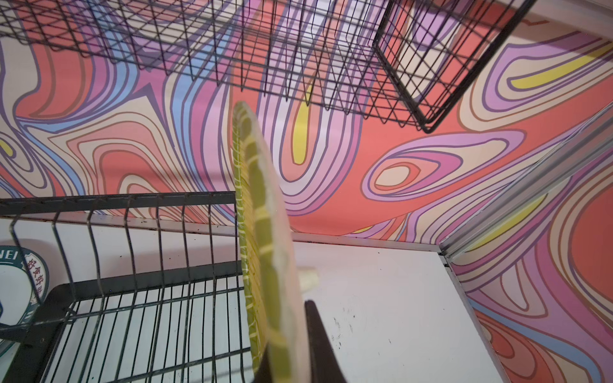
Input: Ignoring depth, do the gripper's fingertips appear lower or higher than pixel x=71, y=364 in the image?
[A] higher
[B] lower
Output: [A] higher
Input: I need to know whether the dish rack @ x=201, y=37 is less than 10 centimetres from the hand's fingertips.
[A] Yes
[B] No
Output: [B] No
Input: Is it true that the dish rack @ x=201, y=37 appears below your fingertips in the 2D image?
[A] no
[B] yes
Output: [A] no
